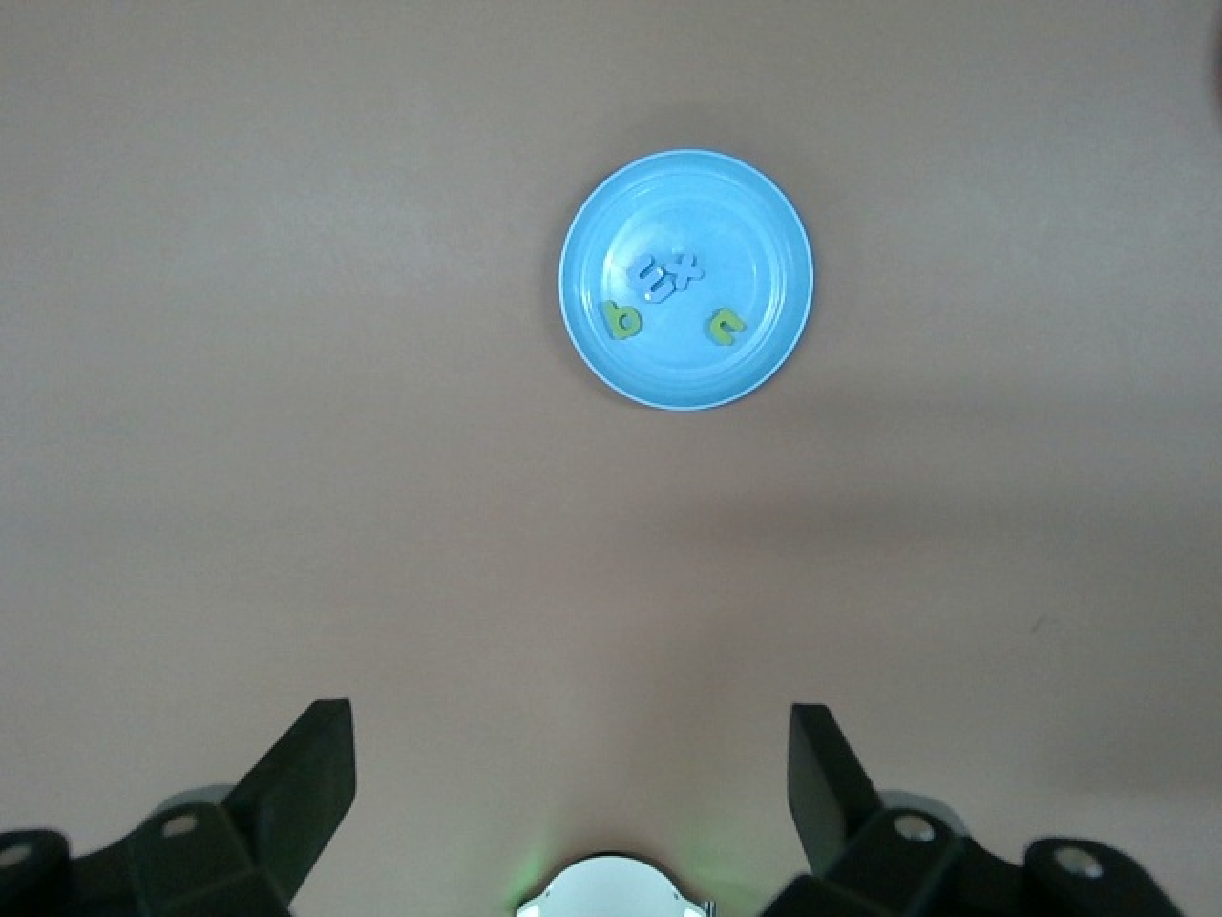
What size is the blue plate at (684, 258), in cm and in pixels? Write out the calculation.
Physical size: about 19.9 cm
Edge pixels: (687, 151), (687, 409)
Size in pixels = 409 - 151 = 258 px
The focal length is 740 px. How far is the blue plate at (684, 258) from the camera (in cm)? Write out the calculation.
Distance from the camera = focal length * physical size / size in pixels = 740 * 19.9 / 258 = 57.1 cm
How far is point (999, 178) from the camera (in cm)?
58.4
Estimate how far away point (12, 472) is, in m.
0.643
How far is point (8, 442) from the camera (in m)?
0.637
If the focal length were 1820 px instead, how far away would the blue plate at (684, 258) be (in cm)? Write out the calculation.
Distance from the camera = focal length * physical size / size in pixels = 1820 * 19.9 / 258 = 140.4 cm
